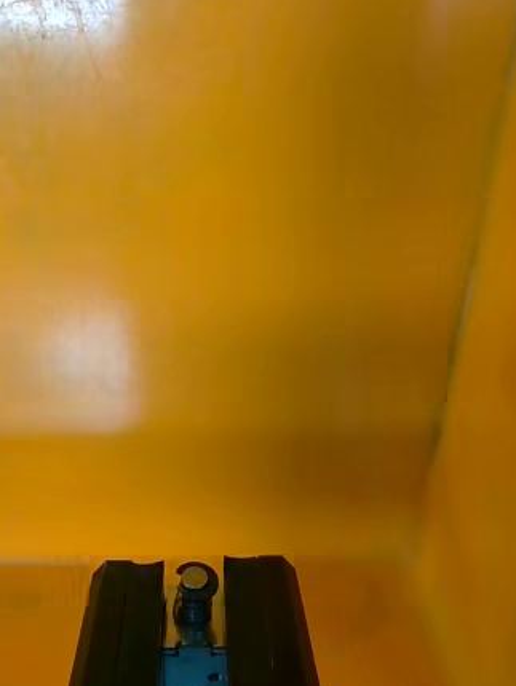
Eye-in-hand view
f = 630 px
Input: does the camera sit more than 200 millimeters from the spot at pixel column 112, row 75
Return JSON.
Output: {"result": false}
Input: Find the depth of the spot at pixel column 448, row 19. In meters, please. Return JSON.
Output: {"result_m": 0.136}
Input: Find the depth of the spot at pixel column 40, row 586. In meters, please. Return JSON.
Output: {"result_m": 0.202}
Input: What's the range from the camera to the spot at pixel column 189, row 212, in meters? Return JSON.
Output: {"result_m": 0.152}
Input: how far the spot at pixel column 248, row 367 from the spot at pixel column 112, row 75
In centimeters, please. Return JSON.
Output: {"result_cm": 8.4}
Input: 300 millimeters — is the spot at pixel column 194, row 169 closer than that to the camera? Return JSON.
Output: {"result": true}
